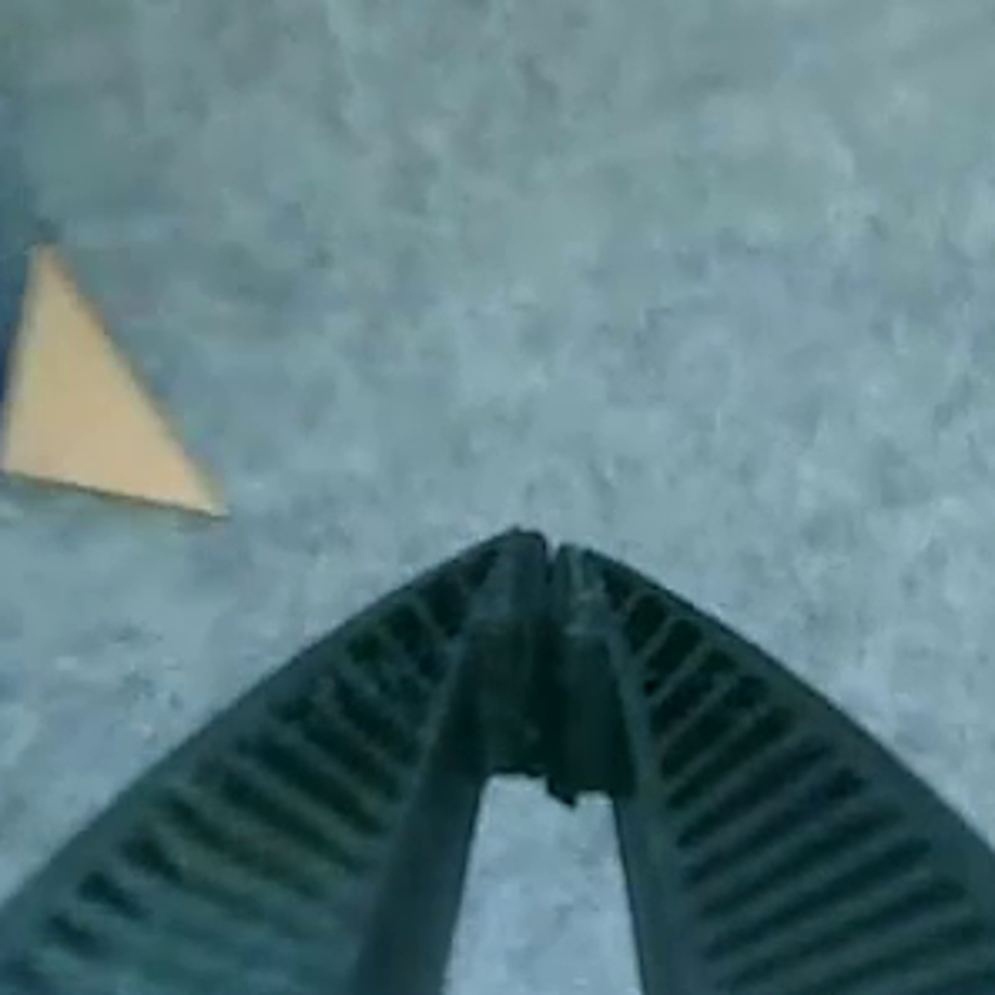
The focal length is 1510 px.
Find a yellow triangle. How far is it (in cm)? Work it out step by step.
Position in the image: (82, 420)
Endpoints: (2, 467), (136, 378)
Apparent span = sqrt((136 - 2)^2 + (467 - 378)^2) = 161 px
Real span: about 2.5 cm
Distance from the camera = focal length * real span / apparent span = 1510 * 2.5 / 161 = 23.4 cm
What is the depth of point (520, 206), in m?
0.253
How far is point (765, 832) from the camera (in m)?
0.093
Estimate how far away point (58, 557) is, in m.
0.246
